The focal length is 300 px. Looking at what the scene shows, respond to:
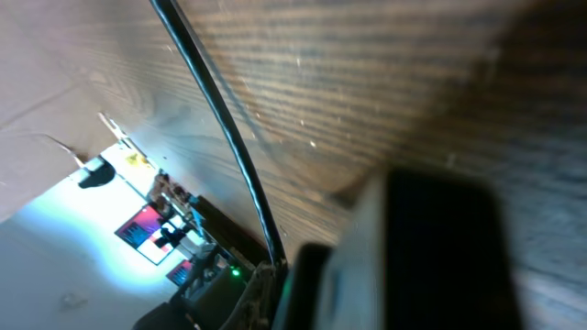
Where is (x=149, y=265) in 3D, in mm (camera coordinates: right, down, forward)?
(-1516, 1096, 3179)

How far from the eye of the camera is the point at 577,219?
4.0 centimetres

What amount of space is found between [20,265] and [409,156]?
3.750 meters

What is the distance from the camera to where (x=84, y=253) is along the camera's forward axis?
294.6 centimetres

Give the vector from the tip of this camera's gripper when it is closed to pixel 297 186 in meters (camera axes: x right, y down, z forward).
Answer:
(0.003, -0.027, 0.013)

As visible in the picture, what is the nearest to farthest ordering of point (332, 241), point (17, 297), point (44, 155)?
point (332, 241) < point (44, 155) < point (17, 297)

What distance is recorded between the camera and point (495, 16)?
1.19 inches

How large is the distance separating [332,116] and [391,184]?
0.020 m

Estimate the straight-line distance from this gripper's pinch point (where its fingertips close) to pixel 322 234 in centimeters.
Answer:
3.7

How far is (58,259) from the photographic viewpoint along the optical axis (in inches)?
111.43

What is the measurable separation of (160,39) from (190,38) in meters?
0.028

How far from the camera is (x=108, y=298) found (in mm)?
3047

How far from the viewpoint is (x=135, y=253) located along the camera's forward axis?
10.245 ft

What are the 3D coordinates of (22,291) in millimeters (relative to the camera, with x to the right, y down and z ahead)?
(-2478, 1178, 2723)

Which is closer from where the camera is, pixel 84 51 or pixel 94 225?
pixel 84 51

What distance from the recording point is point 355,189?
0.259 ft

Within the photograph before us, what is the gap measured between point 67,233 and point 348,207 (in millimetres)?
3592

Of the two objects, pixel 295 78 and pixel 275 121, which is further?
pixel 275 121

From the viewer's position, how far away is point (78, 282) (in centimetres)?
292.5

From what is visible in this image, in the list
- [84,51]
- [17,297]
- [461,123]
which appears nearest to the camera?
[461,123]

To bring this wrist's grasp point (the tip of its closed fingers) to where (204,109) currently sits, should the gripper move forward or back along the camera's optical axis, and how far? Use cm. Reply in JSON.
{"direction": "forward", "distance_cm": 3.1}

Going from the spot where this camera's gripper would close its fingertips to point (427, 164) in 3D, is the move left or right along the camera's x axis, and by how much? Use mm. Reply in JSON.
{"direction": "right", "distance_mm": 25}

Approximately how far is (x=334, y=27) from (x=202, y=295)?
12.31 inches

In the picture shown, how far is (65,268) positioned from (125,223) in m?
0.697

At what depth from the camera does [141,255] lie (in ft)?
10.035

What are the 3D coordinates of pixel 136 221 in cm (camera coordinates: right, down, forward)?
(-153.6, 57.4, 293.5)

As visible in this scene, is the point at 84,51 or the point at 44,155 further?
the point at 44,155
